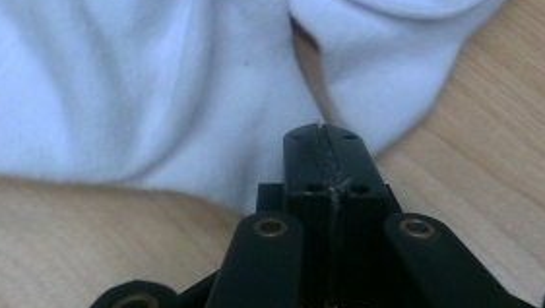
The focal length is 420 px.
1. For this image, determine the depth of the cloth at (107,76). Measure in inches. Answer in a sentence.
Looking through the camera, the cloth at (107,76) is about 3.6 in away.
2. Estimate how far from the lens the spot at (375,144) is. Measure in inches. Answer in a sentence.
The range from the camera to the spot at (375,144) is 4.7 in.
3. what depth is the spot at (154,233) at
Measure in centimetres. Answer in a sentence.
The z-distance from the camera to the spot at (154,233) is 10.9 cm.
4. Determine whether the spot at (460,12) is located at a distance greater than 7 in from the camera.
No
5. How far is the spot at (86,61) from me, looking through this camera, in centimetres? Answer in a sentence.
The spot at (86,61) is at a depth of 9.1 cm.
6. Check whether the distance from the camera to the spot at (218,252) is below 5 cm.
No
